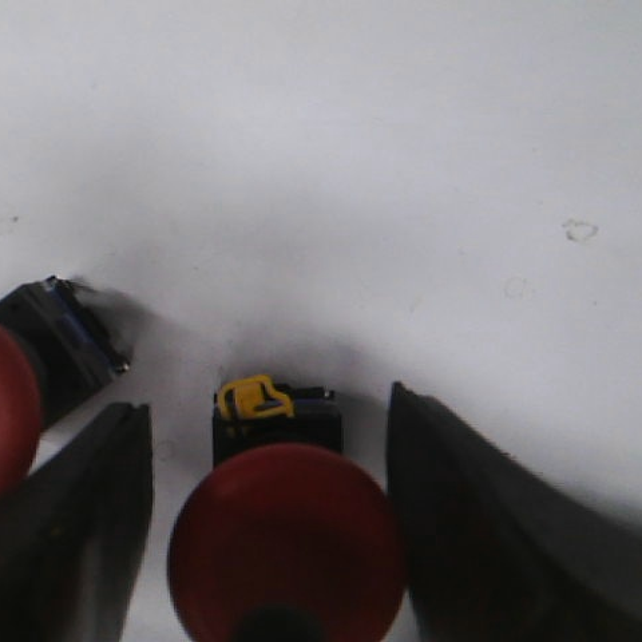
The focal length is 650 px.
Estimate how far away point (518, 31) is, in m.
0.182
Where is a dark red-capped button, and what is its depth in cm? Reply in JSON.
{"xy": [286, 527], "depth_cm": 10.1}
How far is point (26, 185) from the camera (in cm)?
17.7
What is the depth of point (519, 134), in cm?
18.2
